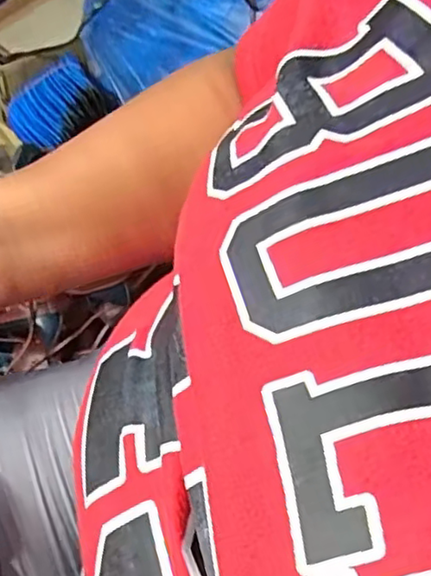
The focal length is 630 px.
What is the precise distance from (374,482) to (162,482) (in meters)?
0.084

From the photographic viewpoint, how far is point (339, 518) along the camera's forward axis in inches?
5.61

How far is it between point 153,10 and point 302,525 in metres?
0.668

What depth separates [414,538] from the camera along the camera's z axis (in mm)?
133

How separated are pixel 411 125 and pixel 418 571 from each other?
0.352 feet

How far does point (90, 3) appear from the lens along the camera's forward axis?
777mm

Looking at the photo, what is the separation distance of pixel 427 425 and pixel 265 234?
0.067 metres

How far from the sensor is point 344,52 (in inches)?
7.90

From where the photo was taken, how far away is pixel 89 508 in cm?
23.2

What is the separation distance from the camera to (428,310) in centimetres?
15.7

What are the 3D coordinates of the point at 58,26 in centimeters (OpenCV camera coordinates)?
(-25.5, -41.1, 102.4)

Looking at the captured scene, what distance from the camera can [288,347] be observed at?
0.166 m

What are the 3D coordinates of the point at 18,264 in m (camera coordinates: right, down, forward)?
(-0.104, -0.012, 0.322)

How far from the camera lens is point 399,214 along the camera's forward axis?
167 millimetres

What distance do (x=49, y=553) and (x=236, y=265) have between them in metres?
0.204

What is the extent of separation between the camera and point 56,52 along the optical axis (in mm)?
840

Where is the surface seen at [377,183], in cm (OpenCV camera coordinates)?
(4.0, -2.6, 17.3)
